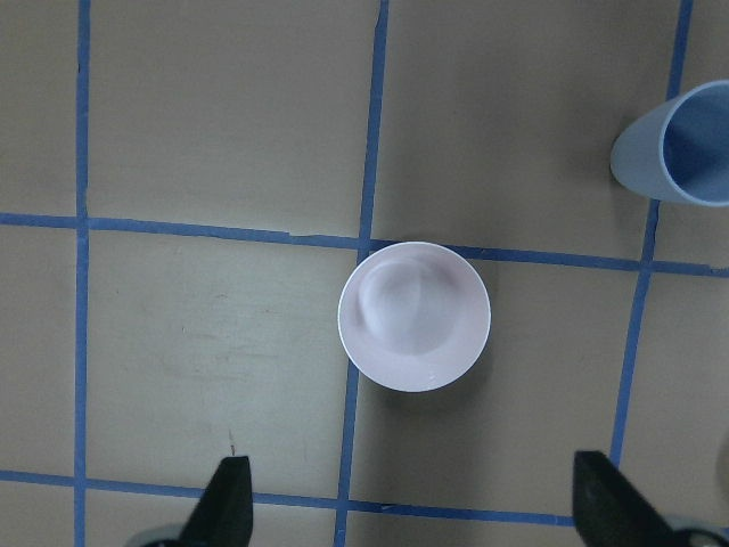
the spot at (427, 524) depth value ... 48.1 centimeters
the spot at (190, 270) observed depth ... 45.1 centimeters
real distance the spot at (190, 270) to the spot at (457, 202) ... 23.4 centimeters
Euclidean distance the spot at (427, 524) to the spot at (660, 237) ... 32.5 centimeters
